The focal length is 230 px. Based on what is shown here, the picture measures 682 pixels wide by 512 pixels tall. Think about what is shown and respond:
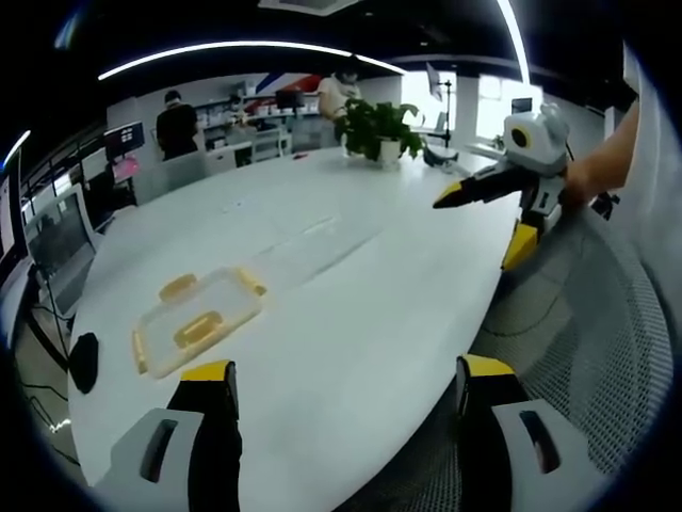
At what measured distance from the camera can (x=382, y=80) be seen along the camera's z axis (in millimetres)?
4619

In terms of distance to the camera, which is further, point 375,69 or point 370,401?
point 375,69

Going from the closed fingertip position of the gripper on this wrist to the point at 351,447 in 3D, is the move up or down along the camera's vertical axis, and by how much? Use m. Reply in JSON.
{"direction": "down", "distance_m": 0.096}

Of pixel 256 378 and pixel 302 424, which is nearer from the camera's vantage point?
pixel 302 424

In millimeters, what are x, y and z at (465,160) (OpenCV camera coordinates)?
(748, -607, 1192)

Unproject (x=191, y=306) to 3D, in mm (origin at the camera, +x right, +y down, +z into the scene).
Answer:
(-212, 68, 250)

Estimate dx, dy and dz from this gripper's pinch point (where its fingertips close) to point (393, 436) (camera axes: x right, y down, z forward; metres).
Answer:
(0.040, 0.092, 0.010)

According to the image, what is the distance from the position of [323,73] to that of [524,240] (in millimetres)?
6358

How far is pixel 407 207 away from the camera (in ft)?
1.66

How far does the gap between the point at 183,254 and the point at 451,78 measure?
6321mm

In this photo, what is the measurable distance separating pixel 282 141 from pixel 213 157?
103.9cm

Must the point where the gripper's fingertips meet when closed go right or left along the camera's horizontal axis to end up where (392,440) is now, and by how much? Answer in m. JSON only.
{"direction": "right", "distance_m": 0.039}

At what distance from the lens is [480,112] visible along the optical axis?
12.521 feet

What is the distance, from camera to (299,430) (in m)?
0.14

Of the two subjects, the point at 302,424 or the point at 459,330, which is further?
the point at 459,330

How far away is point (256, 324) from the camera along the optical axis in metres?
0.23

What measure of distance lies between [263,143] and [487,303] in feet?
10.80

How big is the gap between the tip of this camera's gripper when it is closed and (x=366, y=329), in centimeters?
11.2

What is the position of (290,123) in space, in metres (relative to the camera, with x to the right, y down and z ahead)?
(-1.078, -2.567, 3.710)

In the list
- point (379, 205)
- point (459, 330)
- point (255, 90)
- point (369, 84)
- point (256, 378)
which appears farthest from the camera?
point (369, 84)

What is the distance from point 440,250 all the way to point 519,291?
150mm

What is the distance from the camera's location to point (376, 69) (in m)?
4.38

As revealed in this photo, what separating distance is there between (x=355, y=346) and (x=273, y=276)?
0.514 ft

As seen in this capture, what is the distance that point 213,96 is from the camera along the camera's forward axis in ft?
10.98

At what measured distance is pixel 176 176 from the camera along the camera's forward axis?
84.1 centimetres

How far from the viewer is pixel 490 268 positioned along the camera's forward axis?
1.014 feet

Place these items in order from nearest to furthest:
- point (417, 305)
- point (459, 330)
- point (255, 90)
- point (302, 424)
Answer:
1. point (302, 424)
2. point (459, 330)
3. point (417, 305)
4. point (255, 90)
